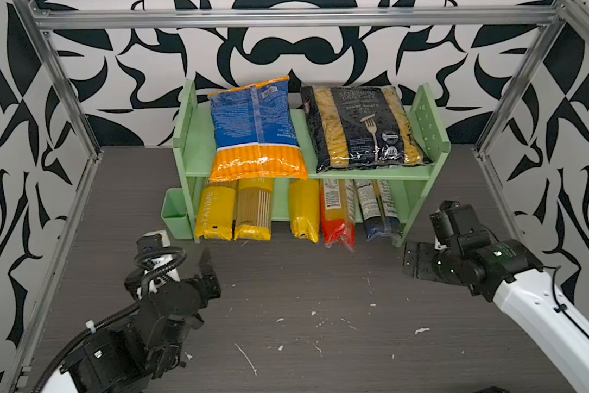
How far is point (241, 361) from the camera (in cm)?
84.6
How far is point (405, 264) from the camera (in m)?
0.753
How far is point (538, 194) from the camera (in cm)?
101.9
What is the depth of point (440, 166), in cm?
77.6
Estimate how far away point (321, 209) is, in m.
0.913
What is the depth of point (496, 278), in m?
0.534
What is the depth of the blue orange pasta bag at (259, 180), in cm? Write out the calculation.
Edges: (210, 182), (308, 179)
Actual size ≈ 18.7 cm
Apparent size = sqrt((308 - 210)^2 + (182 - 179)^2) = 98 px
Focal length ≈ 410 px
Distance = focal length * actual size / apparent size = 410 * 18.7 / 98 = 78.2 cm
